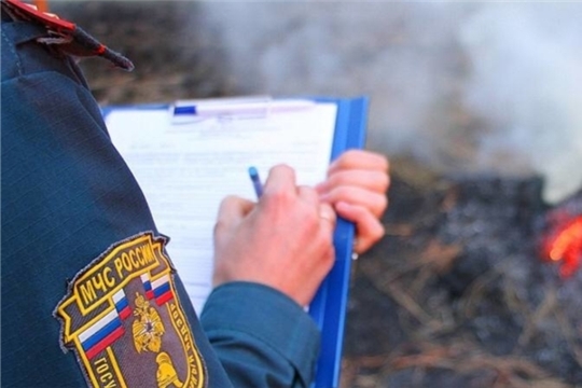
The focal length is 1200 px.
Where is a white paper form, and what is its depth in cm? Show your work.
Pixel: (213, 170)
Edge pixels: (147, 198), (334, 119)
Span in the image = sqrt((334 - 147)^2 + (198 - 119)^2) = 203 px
Physical span ≈ 18.5 cm
Depth = focal length * physical span / span in the image = 1200 * 18.5 / 203 = 109.4 cm
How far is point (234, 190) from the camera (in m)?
1.062
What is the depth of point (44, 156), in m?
0.726
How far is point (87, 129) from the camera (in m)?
0.749
